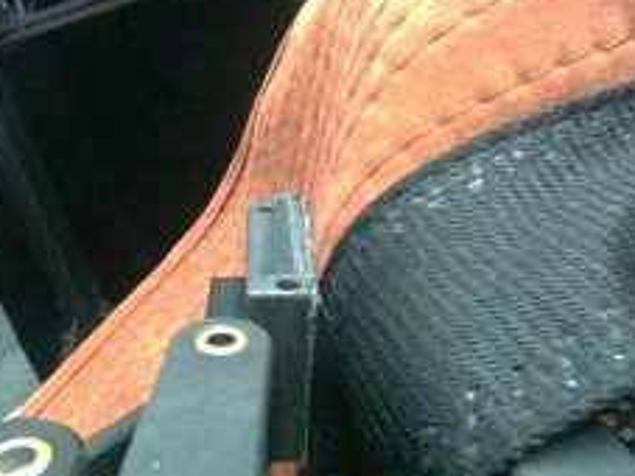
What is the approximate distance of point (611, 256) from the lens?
0.071m

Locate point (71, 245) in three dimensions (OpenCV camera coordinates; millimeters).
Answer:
(-602, 17, 1432)

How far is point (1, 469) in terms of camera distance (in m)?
0.058

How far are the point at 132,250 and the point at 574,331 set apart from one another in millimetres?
1532

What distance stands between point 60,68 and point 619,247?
142.3 cm

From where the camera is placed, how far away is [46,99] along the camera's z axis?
1340 millimetres

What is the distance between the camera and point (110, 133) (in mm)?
1359

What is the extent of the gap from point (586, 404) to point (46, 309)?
62.03 inches

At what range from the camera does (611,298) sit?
0.227ft

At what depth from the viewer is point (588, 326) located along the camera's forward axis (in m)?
0.068

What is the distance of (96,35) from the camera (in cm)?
123.8

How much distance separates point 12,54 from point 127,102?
0.883 ft

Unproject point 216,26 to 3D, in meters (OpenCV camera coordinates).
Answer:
(-0.200, -0.415, 1.173)

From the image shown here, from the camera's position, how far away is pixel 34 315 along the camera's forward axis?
143.5cm

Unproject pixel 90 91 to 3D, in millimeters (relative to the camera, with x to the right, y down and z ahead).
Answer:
(-508, -329, 1312)

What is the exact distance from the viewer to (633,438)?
0.218 feet

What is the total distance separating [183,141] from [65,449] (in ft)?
4.334
